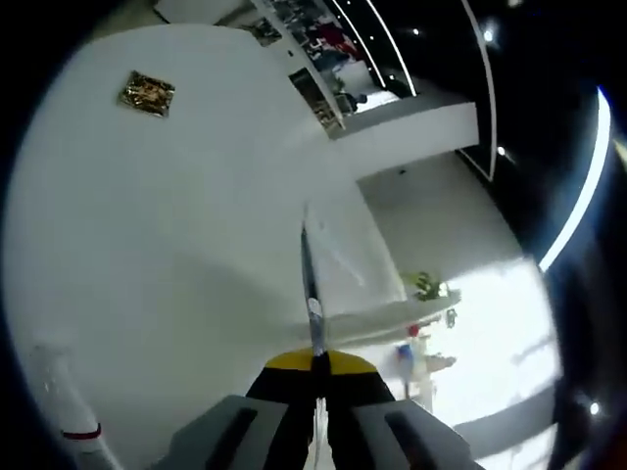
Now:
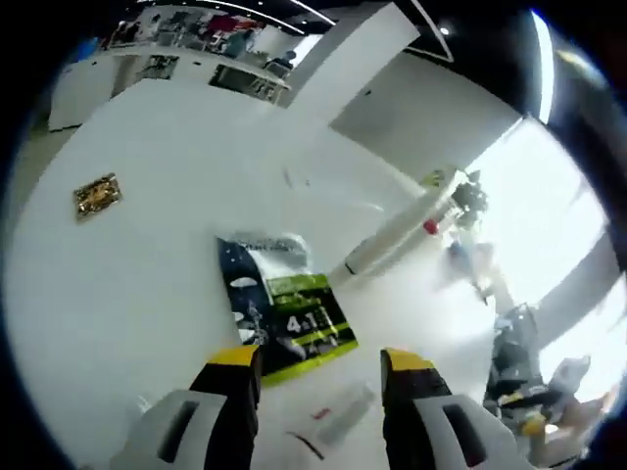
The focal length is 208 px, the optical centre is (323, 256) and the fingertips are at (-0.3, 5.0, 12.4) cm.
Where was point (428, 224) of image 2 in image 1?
[412, 327]
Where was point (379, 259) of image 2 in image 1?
[356, 337]
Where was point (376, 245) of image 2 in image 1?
[363, 326]
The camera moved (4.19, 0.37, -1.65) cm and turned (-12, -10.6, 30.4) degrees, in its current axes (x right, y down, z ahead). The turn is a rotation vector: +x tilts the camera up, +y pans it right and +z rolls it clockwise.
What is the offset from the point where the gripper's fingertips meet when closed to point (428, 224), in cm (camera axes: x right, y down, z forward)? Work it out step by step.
Same point in image 1: (412, 327)
Lens distortion: too large to triangulate
Depth: about 20.7 cm
Right of the camera: about 11.7 cm
Down from the camera: about -3.5 cm
From the fingertips = (right, down, depth) - fingertips = (11.7, -3.5, 20.7) - (-0.3, 5.0, 12.4) = (12.0, -8.5, 8.3) cm
Would closing now pinch that exact spot? no
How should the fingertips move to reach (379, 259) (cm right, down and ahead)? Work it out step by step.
Same point in image 1: (356, 337)
Lens distortion: too large to triangulate
Depth: about 21.1 cm
Right of the camera: about 5.9 cm
Down from the camera: about 0.4 cm
From the fingertips = (right, down, depth) - fingertips = (5.9, 0.4, 21.1) - (-0.3, 5.0, 12.4) = (6.2, -4.6, 8.7) cm
Would closing now pinch that exact spot? no
